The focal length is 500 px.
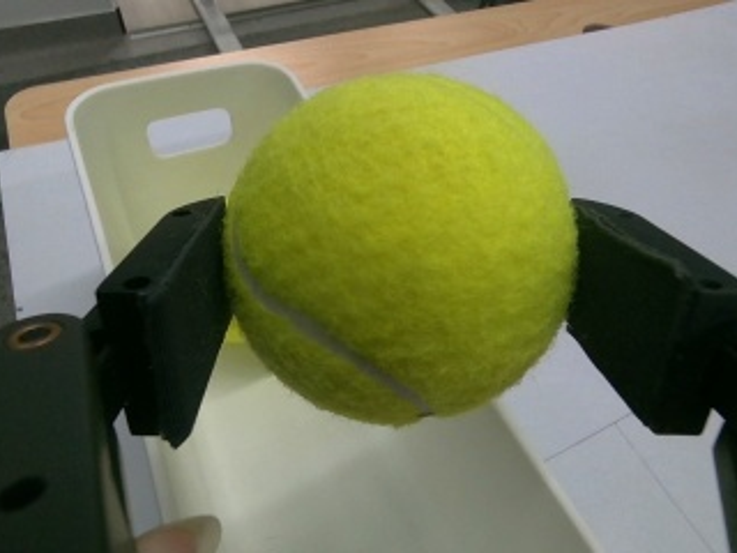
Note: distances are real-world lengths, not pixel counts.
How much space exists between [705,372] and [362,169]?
0.06 m

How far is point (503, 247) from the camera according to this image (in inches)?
2.65

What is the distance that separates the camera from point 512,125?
0.07m

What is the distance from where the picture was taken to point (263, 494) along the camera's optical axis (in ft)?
0.68

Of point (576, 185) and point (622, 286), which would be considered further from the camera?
point (576, 185)

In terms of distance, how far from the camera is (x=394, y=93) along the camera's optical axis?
7.3 centimetres

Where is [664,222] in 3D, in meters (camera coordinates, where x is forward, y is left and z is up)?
(0.333, -0.197, 0.036)

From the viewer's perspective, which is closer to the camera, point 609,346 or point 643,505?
point 609,346

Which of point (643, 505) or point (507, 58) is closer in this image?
point (643, 505)

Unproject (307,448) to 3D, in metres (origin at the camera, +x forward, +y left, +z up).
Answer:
(0.220, 0.027, -0.076)

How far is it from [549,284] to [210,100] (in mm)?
216

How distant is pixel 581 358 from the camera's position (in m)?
0.27

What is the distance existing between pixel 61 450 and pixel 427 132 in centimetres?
5.8

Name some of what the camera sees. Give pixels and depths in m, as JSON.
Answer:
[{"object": "yellow tennis ball", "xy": [406, 231], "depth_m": 0.065}, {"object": "white bin", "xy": [118, 148], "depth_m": 0.236}]

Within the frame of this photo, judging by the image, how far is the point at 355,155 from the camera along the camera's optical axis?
0.07 meters

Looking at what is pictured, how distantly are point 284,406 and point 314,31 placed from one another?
176.8 cm

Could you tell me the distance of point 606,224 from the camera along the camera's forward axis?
0.302 ft

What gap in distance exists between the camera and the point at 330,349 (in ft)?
0.23
